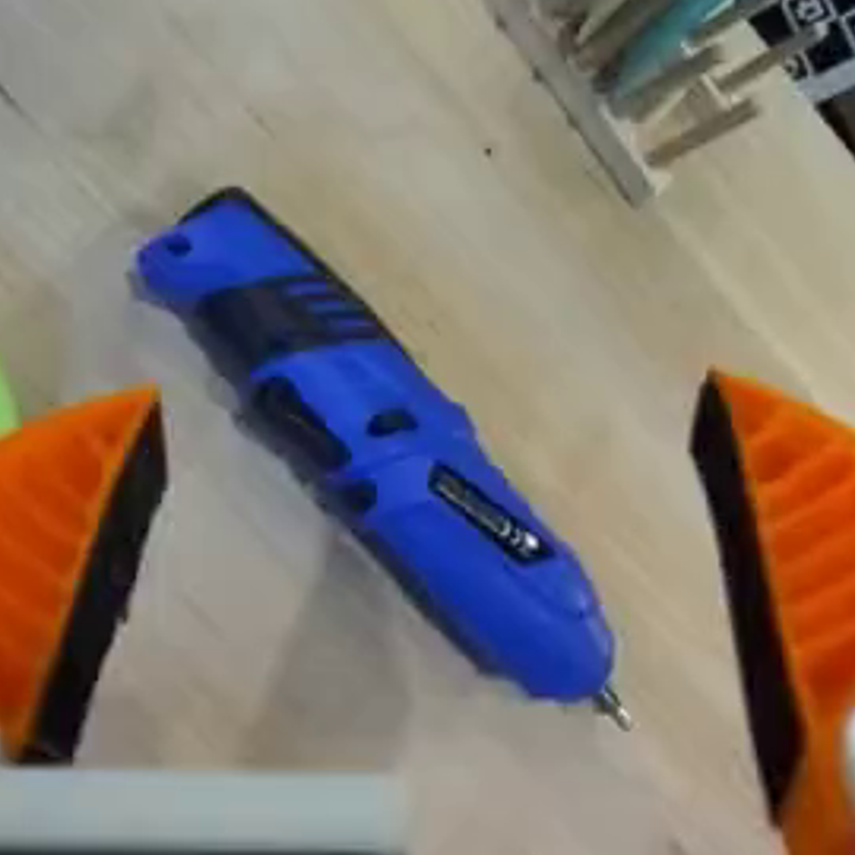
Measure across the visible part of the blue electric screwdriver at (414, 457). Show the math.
Real span ≈ 5.3 cm
Edges: (342, 525), (465, 410)
Span in the image = sqrt((465 - 342)^2 + (525 - 410)^2) = 168 px
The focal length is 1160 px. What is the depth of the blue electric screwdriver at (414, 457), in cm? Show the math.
Distance from the camera = focal length * real span / span in the image = 1160 * 5.3 / 168 = 36.6 cm
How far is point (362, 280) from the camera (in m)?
0.41
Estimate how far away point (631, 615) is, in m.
0.44
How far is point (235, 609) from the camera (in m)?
0.36
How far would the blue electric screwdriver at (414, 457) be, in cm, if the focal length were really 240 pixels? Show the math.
Distance from the camera = focal length * real span / span in the image = 240 * 5.3 / 168 = 7.6 cm
